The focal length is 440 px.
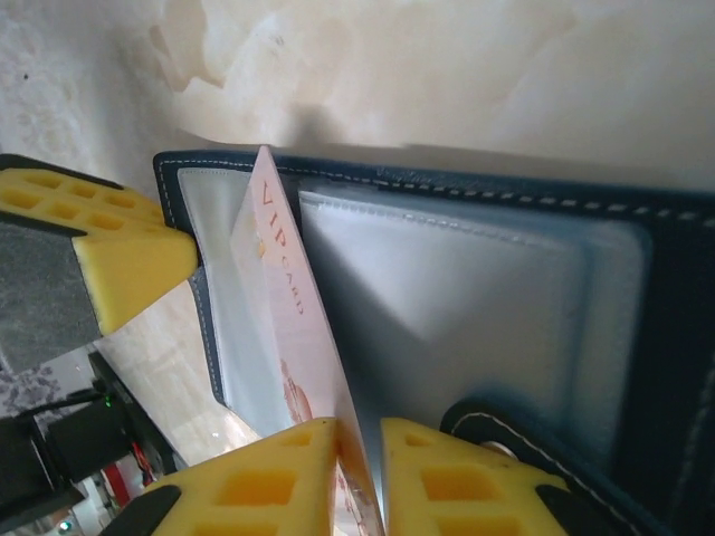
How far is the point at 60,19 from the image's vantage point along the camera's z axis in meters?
0.203

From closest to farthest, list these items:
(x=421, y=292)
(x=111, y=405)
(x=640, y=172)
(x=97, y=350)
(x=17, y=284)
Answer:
(x=640, y=172), (x=421, y=292), (x=17, y=284), (x=111, y=405), (x=97, y=350)

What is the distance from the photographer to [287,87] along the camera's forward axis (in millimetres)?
102

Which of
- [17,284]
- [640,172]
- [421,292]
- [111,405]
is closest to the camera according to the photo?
[640,172]

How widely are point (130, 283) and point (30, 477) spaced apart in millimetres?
328

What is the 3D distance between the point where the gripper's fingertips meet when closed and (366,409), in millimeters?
23

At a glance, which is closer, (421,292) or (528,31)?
(528,31)

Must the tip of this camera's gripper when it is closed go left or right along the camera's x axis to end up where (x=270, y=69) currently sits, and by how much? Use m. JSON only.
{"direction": "left", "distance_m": 0.021}

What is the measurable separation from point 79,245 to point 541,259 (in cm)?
12.3

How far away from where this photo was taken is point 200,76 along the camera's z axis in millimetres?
129

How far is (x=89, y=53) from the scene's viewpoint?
189 millimetres

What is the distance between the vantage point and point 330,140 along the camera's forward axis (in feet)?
0.320

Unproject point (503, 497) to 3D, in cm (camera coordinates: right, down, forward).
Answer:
(2.1, 3.2, 6.2)

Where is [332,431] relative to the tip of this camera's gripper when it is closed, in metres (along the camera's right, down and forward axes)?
(-0.005, -0.005, -0.010)

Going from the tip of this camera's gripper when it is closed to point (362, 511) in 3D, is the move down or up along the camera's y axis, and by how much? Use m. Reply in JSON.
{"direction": "down", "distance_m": 0.018}

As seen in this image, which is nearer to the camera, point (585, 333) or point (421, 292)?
point (585, 333)

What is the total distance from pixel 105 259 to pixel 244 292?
4.2cm

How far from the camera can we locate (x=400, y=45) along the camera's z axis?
0.076m

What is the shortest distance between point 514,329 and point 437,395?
2.8 cm

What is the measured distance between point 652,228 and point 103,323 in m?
0.147

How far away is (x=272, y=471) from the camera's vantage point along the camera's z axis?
0.229 ft

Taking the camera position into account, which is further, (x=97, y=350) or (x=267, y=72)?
(x=97, y=350)

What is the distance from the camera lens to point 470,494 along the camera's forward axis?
0.233 feet

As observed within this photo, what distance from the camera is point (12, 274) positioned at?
0.125 metres

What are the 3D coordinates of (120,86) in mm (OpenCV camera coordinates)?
(-97, -76, 178)

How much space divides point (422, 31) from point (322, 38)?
0.026m

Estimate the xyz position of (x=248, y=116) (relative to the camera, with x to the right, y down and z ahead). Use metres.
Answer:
(-0.029, -0.042, 0.118)
